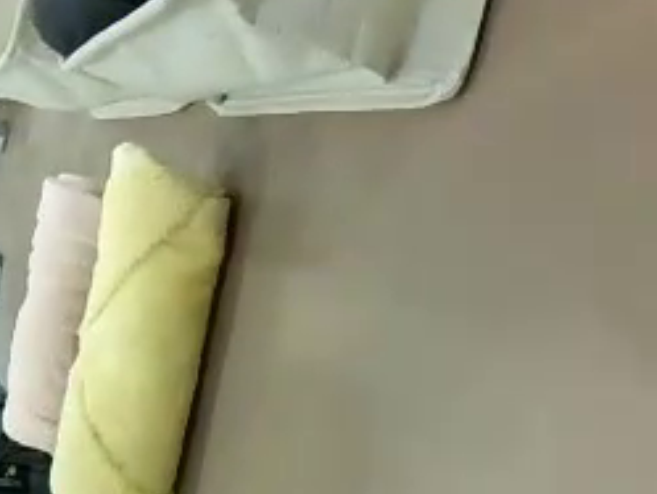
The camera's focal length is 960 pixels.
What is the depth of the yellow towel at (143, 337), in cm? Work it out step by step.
Physical span ≈ 7.5 cm
Edge pixels: (81, 326), (201, 349)
Apparent span = √((201 - 81)² + (349 - 326)²) = 122 px
Distance from the camera = focal length · physical span / apparent span = 960 · 7.5 / 122 = 59.0 cm
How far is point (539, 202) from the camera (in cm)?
34.6
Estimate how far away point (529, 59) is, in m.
0.359
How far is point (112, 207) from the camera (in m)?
0.568
